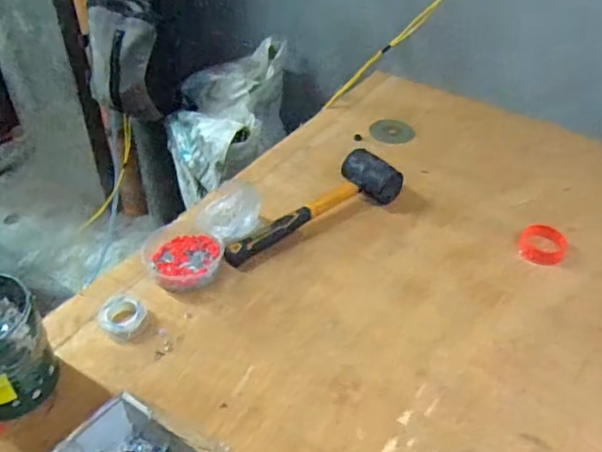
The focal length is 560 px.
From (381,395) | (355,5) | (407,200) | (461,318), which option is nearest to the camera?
(381,395)

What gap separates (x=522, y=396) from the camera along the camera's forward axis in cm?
66.5

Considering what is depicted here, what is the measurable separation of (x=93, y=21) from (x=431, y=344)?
106.1cm

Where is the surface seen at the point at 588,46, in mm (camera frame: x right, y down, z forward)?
(564, -351, 1114)

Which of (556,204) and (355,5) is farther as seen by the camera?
(355,5)

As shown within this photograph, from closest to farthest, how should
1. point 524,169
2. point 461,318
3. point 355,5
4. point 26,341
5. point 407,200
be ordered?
point 26,341
point 461,318
point 407,200
point 524,169
point 355,5

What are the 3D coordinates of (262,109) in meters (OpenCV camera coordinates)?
(-0.095, -0.284, 1.367)

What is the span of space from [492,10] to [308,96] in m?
0.47

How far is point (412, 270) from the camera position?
32.41 inches

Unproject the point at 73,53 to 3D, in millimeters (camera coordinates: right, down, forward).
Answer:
(-703, -533, 1728)

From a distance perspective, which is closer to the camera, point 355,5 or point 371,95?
point 371,95

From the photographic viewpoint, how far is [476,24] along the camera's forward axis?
3.970 ft

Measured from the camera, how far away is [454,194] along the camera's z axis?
0.95m

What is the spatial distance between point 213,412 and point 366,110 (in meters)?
0.73

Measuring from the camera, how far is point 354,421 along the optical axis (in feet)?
2.11

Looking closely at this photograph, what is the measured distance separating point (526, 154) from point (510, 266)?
343 millimetres

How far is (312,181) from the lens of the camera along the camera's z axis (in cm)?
96.8

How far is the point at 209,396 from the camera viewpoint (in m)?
0.66

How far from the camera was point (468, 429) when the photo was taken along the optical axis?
0.64 m

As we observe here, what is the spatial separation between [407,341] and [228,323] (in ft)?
0.77

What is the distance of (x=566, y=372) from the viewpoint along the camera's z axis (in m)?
0.69

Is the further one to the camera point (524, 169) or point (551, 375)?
point (524, 169)

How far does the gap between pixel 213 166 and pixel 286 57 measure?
0.35 meters
